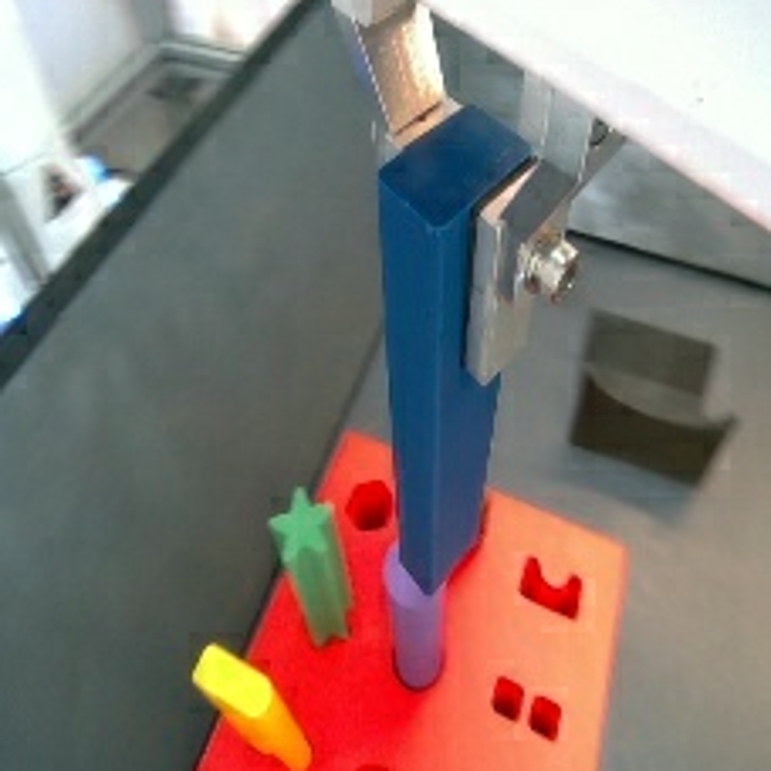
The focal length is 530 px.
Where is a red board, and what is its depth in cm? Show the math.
Pixel: (471, 711)
Opposite edges: (261, 624), (597, 767)
Apparent span = √((597 - 261)² + (767 - 624)²) = 365 px
Actual span ≈ 23.2 cm
Distance = focal length · actual span / apparent span = 530 · 23.2 / 365 = 33.7 cm
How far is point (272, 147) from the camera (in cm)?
49.0
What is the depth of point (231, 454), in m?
0.42
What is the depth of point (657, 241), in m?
0.60
